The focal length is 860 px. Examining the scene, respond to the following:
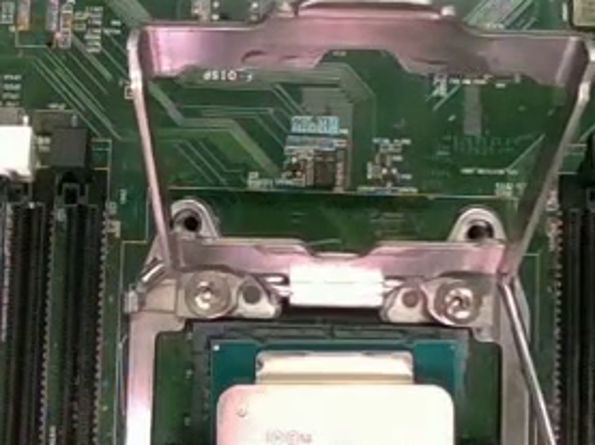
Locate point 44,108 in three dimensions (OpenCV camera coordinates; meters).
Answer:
(-0.049, -0.022, 0.164)

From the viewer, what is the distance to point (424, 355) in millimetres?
162

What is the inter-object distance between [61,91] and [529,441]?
4.39 inches

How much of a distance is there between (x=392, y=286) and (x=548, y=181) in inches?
1.46

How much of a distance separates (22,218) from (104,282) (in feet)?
0.06

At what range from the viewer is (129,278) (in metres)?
0.16

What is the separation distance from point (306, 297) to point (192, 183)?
3.1cm

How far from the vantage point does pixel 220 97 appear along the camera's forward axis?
0.540 ft

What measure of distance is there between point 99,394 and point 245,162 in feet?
0.17

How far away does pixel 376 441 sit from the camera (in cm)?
15.6

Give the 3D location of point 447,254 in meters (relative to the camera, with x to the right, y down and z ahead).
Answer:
(0.028, 0.006, 0.164)

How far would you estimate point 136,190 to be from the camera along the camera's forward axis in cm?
16.4

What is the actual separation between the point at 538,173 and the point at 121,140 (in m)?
0.08

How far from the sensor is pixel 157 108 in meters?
0.16

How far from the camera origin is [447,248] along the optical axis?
165 mm

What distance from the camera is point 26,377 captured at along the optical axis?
16.3 cm

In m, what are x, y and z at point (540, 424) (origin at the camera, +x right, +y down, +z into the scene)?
(0.046, 0.038, 0.166)

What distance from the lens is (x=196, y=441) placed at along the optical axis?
157mm
